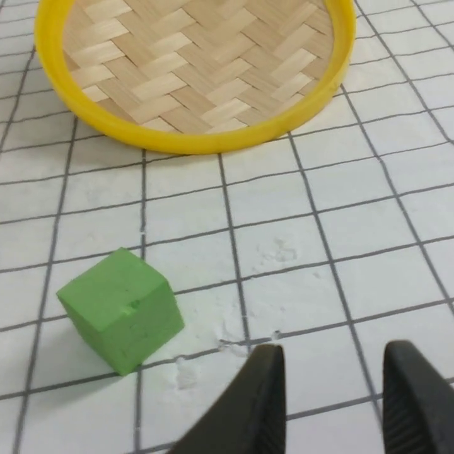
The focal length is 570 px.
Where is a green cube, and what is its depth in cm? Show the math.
Position in the image: (118, 298)
Edge pixels: (91, 268), (157, 348)
Apparent size = √((157 − 91)² + (348 − 268)²) = 104 px
True size ≈ 4.6 cm
Depth = focal length × true size / apparent size = 570 × 4.6 / 104 = 25.2 cm
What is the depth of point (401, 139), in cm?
36.6
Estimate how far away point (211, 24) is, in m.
0.438
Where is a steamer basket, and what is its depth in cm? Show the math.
Position in the image: (193, 76)
Edge pixels: (48, 76), (342, 76)
Apparent size = 342 − 48 = 294 px
True size ≈ 19.5 cm
Depth = focal length × true size / apparent size = 570 × 19.5 / 294 = 37.8 cm
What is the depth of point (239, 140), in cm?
36.7
